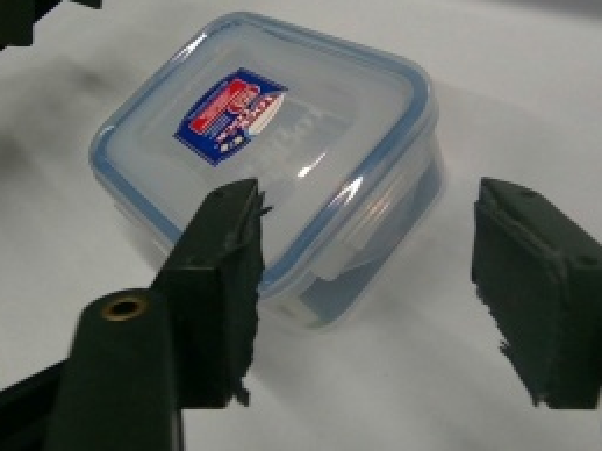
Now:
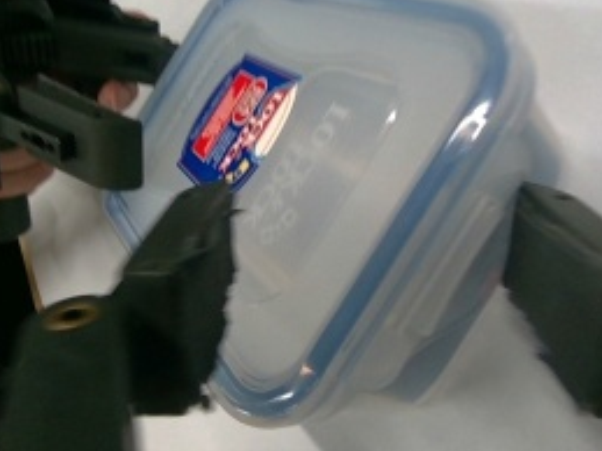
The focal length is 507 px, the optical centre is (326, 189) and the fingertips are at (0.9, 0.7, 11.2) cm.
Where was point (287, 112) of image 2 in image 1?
[275, 109]
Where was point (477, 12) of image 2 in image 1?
[412, 70]
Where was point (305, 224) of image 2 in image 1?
[286, 178]
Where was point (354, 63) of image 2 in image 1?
[330, 84]
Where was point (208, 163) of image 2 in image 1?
[204, 136]
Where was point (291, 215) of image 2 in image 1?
[277, 171]
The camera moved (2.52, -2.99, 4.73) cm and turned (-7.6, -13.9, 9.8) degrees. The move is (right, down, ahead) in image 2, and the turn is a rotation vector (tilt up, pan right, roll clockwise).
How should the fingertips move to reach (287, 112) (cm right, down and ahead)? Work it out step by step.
Same point in image 1: (275, 109)
Lens distortion: small
Corrected for the turn = (275, 109) rotated by (7.6, 13.9, -9.8) degrees = (379, 38)
Parallax in x = 379 − 287 = 92 px
Pixels from centre = 379 − 326 = 53 px
Depth = (focal length × move right − pixels from centre × move ahead) ÷ parallax = (507 × 2.52 − 53 × 4.73) ÷ 92 = (1277.64 − 250.69) ÷ 92 = 1026.95 ÷ 92 = 11.2 cm
Right of the camera = (x − centre x) × depth ÷ focal length = (287 − 326) × 11.2 ÷ 507 = -0.9 cm
Down from the camera = (y − centre y) × depth ÷ focal length = (112 − 189) × 11.2 ÷ 507 = -1.7 cm
From the fingertips = (right, down, depth) − fingertips = (-0.9, -1.7, 11.2) − (0.9, 0.7, 11.2) = (-1.8, -2.4, 0.0) cm
Between the fingers? no
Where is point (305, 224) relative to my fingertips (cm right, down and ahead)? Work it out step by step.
Same point in image 1: (286, 178)
Lens distortion: small
Corrected for the turn = (286, 178) rotated by (7.6, 13.9, -9.8) degrees = (402, 106)
Parallax in y = 106 − 224 = -118 px
Pixels from centre = 106 − 189 = -83 px
Depth = (focal length × move down − pixels from centre × move ahead) ÷ parallax = (507 × (-2.99) − (-83) × 4.73) ÷ (-118) = (-1515.93 − (-392.59)) ÷ (-118) = -1123.34 ÷ (-118) = 9.5 cm
Right of the camera = (x − centre x) × depth ÷ focal length = (305 − 326) × 9.5 ÷ 507 = -0.4 cm
Down from the camera = (y − centre y) × depth ÷ focal length = (224 − 189) × 9.5 ÷ 507 = 0.7 cm
From the fingertips = (right, down, depth) − fingertips = (-0.4, 0.7, 9.5) − (0.9, 0.7, 11.2) = (-1.3, 0.0, -1.7) cm
Between the fingers? yes
